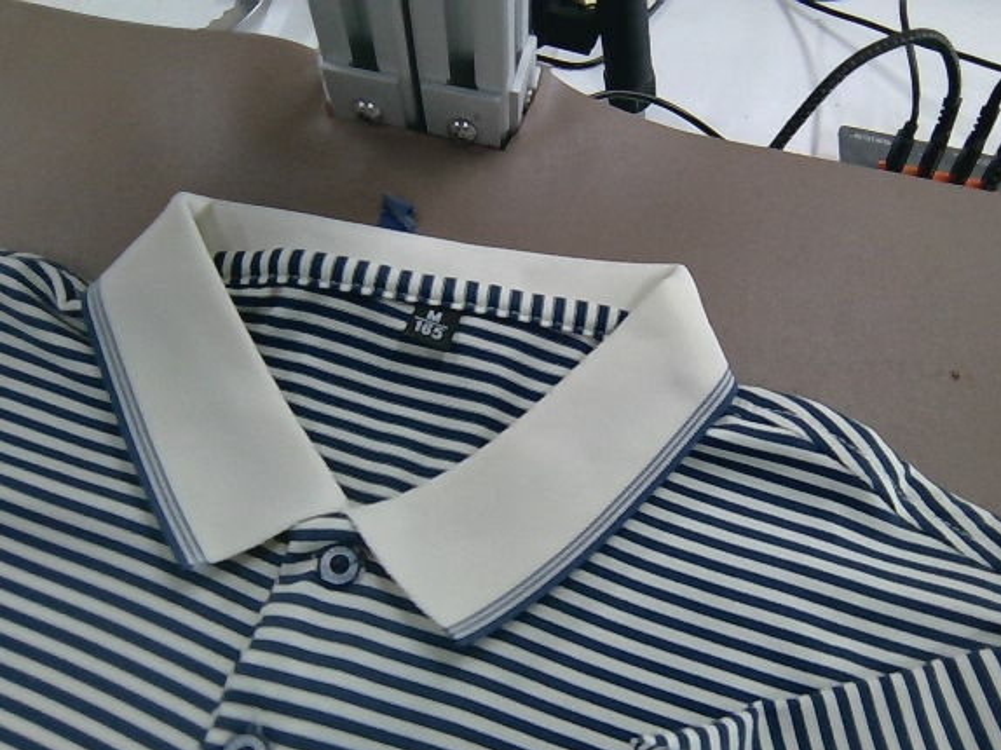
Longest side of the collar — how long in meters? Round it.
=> Measured along its longest side, the collar is about 0.16m.
